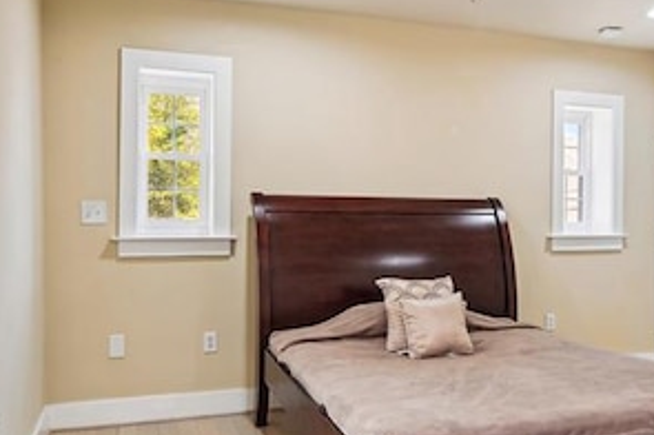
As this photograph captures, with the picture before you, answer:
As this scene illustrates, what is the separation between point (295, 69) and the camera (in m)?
4.37

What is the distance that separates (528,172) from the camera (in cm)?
484

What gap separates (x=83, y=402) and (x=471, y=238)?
2456mm

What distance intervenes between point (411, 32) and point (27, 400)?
3050 mm

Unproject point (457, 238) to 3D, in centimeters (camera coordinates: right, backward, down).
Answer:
(85, -443, 13)

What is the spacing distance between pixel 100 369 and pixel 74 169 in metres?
1.13

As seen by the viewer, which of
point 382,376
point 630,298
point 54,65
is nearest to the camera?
point 382,376

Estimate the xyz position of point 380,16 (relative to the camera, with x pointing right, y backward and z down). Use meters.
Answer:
(0.36, -4.48, -1.30)

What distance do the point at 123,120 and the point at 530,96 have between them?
8.89ft

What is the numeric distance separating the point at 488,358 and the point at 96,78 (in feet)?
8.67

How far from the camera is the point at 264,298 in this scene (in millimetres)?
4019

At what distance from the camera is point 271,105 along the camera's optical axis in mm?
4339

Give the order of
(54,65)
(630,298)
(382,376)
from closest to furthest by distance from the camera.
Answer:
(382,376)
(54,65)
(630,298)

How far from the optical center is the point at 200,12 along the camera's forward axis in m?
4.24

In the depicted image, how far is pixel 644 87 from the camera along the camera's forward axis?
508 centimetres

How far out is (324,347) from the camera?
350 centimetres

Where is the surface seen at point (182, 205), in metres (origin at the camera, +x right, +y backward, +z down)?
(-0.83, -4.30, -0.08)

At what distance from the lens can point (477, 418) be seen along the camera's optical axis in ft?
7.44

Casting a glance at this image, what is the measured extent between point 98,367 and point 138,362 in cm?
21

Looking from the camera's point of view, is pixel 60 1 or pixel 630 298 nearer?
pixel 60 1

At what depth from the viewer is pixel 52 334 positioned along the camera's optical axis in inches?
160

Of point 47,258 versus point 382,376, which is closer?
point 382,376
